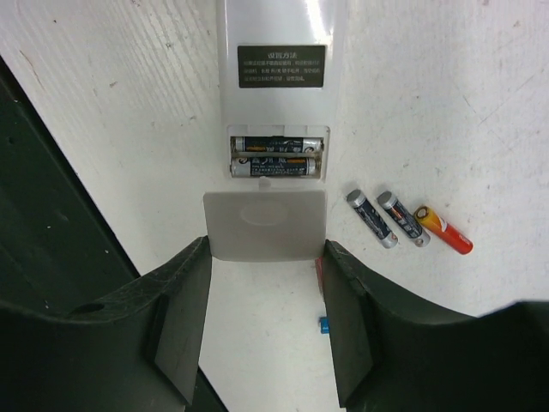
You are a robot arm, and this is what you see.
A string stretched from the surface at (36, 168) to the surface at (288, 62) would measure 144 millimetres.
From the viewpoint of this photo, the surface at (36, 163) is 177 millimetres away.
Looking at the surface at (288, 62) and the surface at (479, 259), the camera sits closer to the surface at (288, 62).
